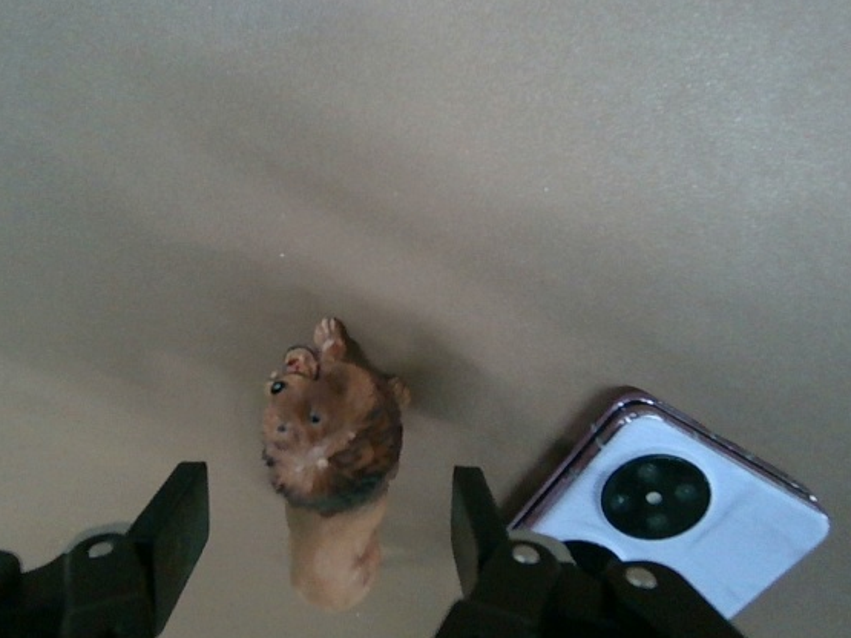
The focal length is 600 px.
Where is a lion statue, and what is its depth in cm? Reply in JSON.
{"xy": [331, 454], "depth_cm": 12.4}
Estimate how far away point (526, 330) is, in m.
0.18
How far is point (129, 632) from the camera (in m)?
0.08
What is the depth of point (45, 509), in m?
0.24
